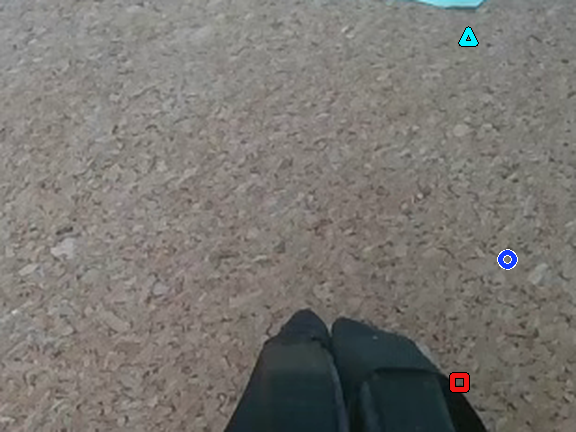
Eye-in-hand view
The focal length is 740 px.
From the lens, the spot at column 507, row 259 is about 11.6 centimeters away.
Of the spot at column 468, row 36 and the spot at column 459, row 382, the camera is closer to the spot at column 459, row 382.
